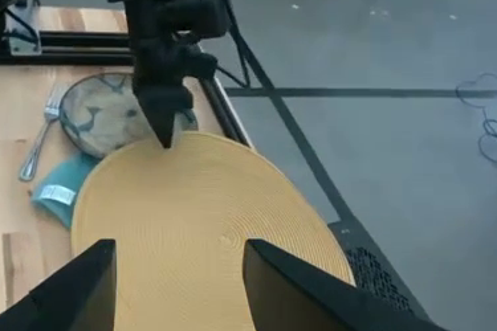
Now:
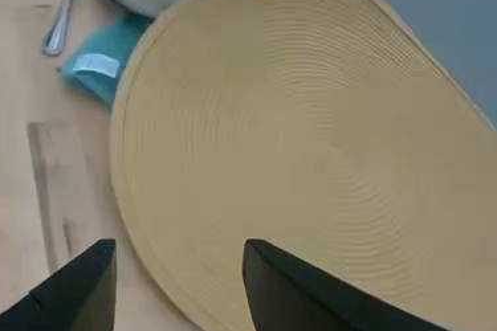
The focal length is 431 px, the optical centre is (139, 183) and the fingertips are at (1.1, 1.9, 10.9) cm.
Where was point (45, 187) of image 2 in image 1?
[12, 283]
